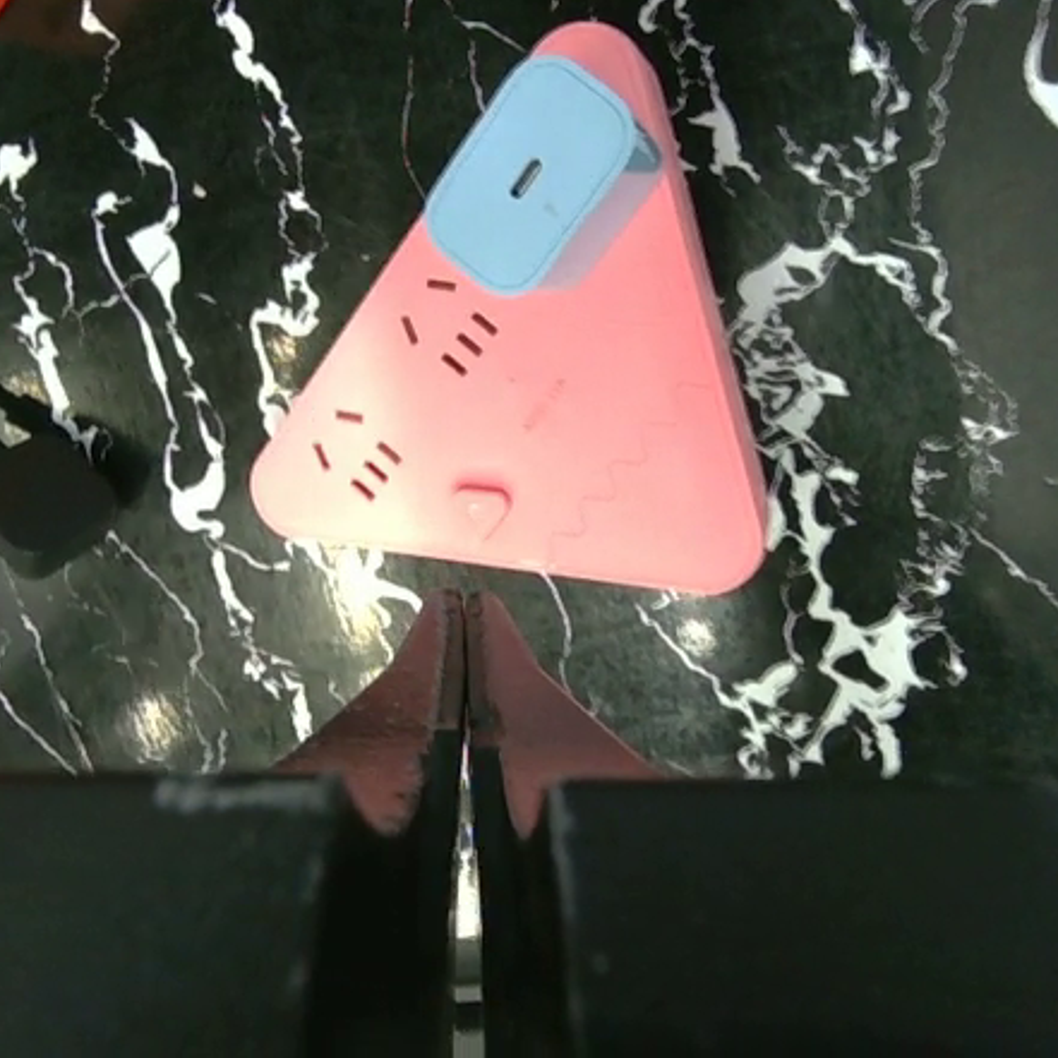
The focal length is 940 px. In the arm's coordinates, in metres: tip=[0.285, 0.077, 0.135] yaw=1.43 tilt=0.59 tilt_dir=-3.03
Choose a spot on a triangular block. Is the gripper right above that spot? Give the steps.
Triangular block: pixel (538, 437)
Spot straight below the gripper: (528, 466)
Gap right in the picture ≈ 0.003 m
Gap up in the picture ≈ 0.007 m
Picture right, in the arm's axes = (cos(yaw), sin(yaw)) = (cos(1.43), sin(1.43)) = (0.140, 0.990)
Picture up, in the arm's axes = (-sin(yaw), cos(yaw)) = (-0.990, 0.140)
Move = gap right · picture right + gap up · picture up = 0.003 · (0.140, 0.990) + 0.007 · (-0.990, 0.140) = (-0.007, 0.004) m
Target = tip + move = (0.285, 0.077) + (-0.007, 0.004) = (0.278, 0.081) m
Length of the move = √((-0.007)² + 0.004²) = 0.008 m
Lined up (within 0.02 m)? 0.008 < 0.02, so yes
